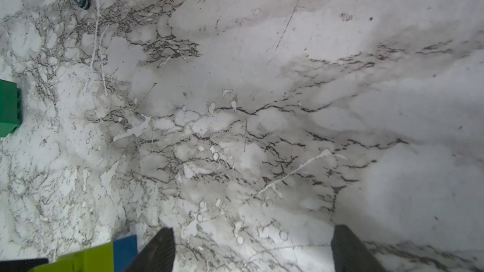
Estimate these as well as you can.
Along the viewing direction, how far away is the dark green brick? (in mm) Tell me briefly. Around 295 millimetres.
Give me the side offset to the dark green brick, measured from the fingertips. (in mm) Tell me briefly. About 316 millimetres to the left.
